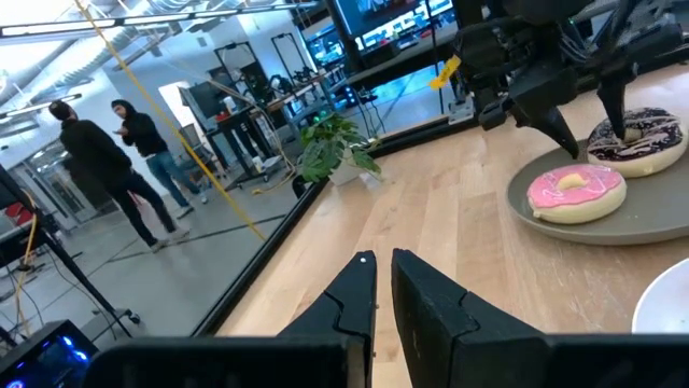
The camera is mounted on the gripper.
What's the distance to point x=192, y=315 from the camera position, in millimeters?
2276 mm
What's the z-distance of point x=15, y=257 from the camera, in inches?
79.0 in
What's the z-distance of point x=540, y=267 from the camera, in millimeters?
320 mm
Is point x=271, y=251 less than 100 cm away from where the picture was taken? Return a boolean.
true
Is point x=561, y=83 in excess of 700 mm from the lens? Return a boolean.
false
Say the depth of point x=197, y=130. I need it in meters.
4.561 m
